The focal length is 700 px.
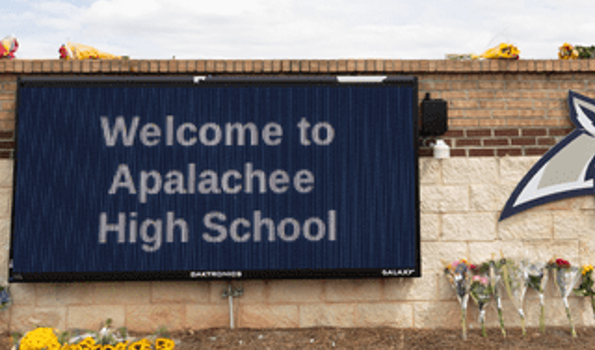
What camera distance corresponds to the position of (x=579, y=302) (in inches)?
308

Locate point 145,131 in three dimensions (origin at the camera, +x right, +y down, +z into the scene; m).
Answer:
(-1.61, -0.48, 7.71)

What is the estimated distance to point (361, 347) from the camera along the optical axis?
731 cm

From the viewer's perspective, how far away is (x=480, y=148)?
25.6 ft

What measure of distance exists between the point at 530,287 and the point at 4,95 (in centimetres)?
620

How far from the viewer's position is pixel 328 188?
7681 mm

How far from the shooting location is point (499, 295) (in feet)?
25.7

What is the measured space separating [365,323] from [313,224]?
1.27 m

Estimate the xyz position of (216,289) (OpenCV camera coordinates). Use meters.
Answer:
(-0.88, 1.25, 7.99)

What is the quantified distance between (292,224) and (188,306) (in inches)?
58.4

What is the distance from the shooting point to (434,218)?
7817 mm

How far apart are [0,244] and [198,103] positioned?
2.63 metres

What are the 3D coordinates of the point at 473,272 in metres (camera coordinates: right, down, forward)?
(1.94, 1.07, 7.72)

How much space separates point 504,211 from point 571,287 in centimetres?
113

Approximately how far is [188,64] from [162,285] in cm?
245

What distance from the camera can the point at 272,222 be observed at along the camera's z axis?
769cm

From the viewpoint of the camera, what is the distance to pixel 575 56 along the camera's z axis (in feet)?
26.5

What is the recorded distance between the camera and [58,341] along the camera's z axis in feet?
24.9
